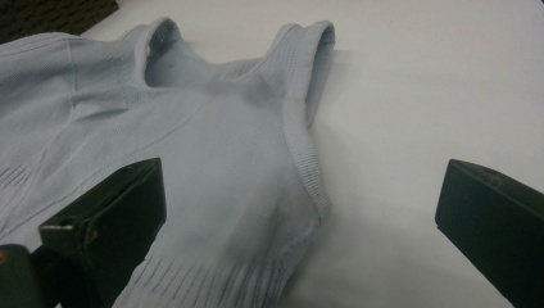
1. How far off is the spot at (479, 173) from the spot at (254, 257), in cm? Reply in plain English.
The spot at (254, 257) and the spot at (479, 173) are 9.0 cm apart.
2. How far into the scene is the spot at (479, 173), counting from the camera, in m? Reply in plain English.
The spot at (479, 173) lies at roughly 0.078 m from the camera.
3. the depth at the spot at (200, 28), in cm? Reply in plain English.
The camera sees the spot at (200, 28) at a depth of 35.6 cm.
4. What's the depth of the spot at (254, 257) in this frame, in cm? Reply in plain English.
The spot at (254, 257) lies at roughly 12.5 cm from the camera.
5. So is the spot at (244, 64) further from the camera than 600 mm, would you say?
No
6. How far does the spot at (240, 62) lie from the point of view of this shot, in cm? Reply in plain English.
In this image, the depth of the spot at (240, 62) is roughly 24.9 cm.
